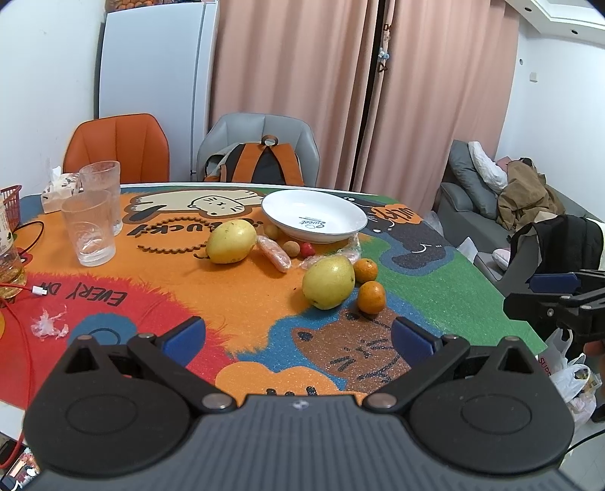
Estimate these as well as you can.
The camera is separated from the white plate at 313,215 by 58.9 centimeters.
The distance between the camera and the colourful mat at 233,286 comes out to 37.3 centimeters.
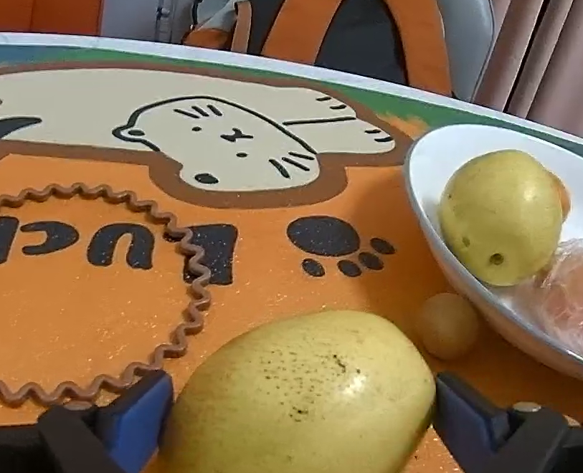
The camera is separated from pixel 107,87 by 34.8 centimeters.
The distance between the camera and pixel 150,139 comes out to 30.4 centimeters.
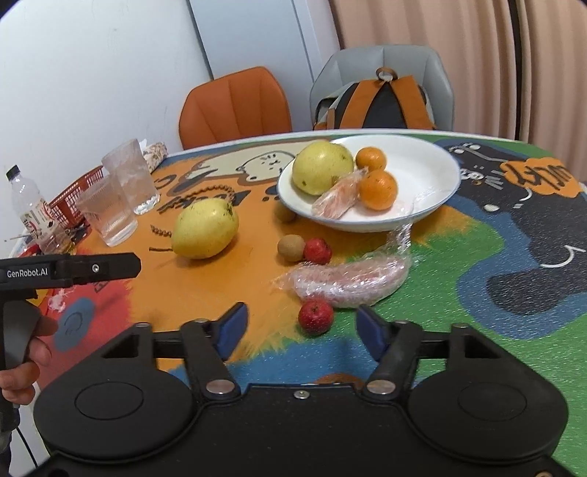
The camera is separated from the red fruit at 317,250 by 23.8 centimeters.
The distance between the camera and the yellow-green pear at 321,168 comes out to 28.6 centimeters.
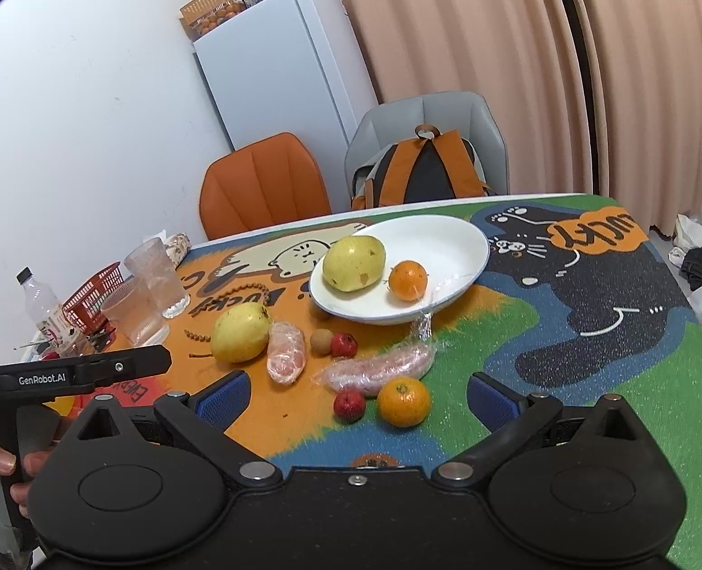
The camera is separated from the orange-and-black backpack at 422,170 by 78.7 centimeters.
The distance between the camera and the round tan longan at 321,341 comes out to 33.0 centimeters.
